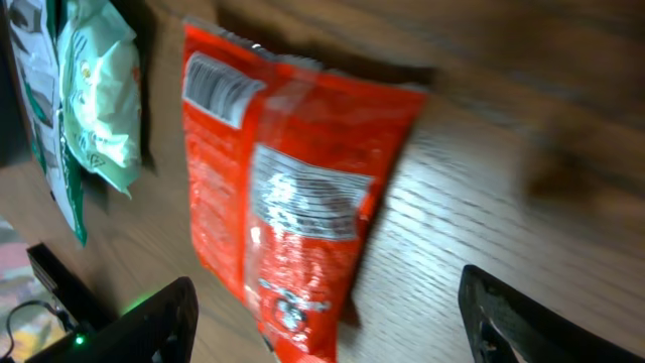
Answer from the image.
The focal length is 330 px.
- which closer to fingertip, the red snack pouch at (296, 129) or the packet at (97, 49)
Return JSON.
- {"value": "red snack pouch"}
